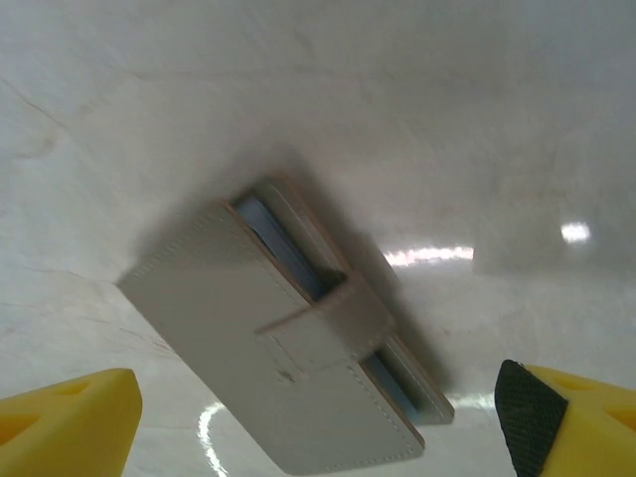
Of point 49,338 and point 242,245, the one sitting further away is point 49,338.
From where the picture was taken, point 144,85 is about 123 mm away.
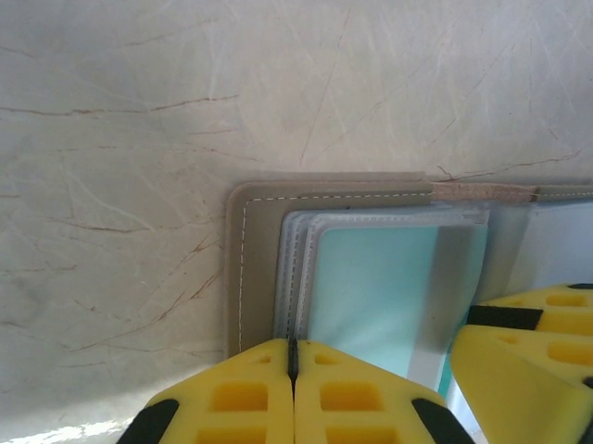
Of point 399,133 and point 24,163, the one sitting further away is point 399,133.
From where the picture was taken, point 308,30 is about 77 mm away.
